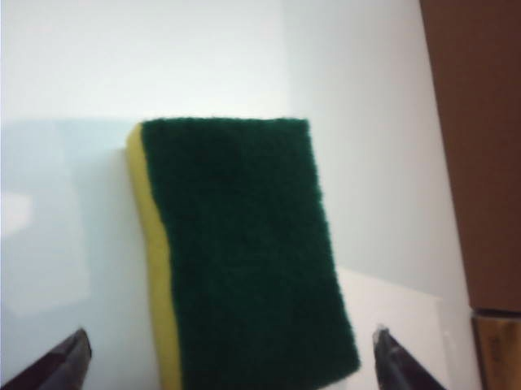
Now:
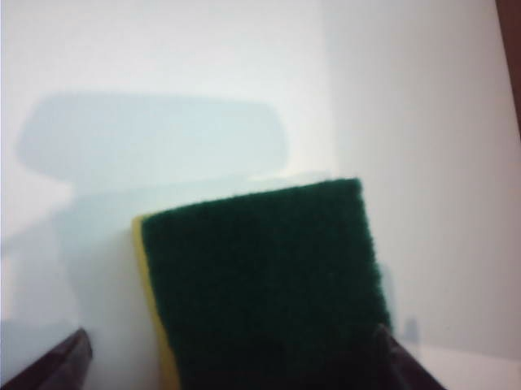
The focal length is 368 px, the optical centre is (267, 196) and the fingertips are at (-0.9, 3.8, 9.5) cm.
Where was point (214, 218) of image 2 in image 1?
[196, 131]
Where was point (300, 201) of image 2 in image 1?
[262, 129]
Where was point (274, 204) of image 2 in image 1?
[243, 128]
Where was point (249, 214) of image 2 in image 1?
[223, 132]
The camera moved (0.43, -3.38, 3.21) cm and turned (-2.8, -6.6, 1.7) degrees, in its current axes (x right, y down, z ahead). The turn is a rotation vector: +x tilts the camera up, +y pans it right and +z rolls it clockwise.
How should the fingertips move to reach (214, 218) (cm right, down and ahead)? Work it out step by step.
Same point in image 1: (196, 131)
Lens distortion: small
Corrected for the turn = (196, 131) rotated by (2.8, 6.6, -1.7) degrees = (237, 115)
Shift in y = 115 - 218 = -103 px
Pixels from centre = 115 - 196 = -81 px
Depth = (focal length * move down - pixels from centre * move ahead) / shift = (368 * (-3.38) - (-81) * 3.21) / (-103) = (-1243.84 - (-260.01)) / (-103) = -983.83 / (-103) = 9.6 cm
Right of the camera = (x - centre x) * depth / focal length = (214 - 267) * 9.6 / 368 = -1.4 cm
Down from the camera = (y - centre y) * depth / focal length = (218 - 196) * 9.6 / 368 = 0.6 cm
Offset = (right, down, depth) - fingertips = (-1.4, 0.6, 9.6) - (-0.9, 3.8, 9.5) = (-0.5, -3.2, 0.1) cm
Between the fingers? no
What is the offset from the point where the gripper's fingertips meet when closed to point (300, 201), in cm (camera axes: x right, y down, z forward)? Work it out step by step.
Same point in image 1: (262, 129)
Lens distortion: small
Corrected for the turn = (262, 129) rotated by (2.8, 6.6, -1.7) degrees = (302, 109)
Shift in y = 109 - 201 = -92 px
Pixels from centre = 109 - 196 = -87 px
Depth = (focal length * move down - pixels from centre * move ahead) / shift = (368 * (-3.38) - (-87) * 3.21) / (-92) = (-1243.84 - (-279.27)) / (-92) = -964.57 / (-92) = 10.5 cm
Right of the camera = (x - centre x) * depth / focal length = (300 - 267) * 10.5 / 368 = 0.9 cm
Down from the camera = (y - centre y) * depth / focal length = (201 - 196) * 10.5 / 368 = 0.1 cm
Offset = (right, down, depth) - fingertips = (0.9, 0.1, 10.5) - (-0.9, 3.8, 9.5) = (1.8, -3.7, 1.0) cm
Between the fingers? no
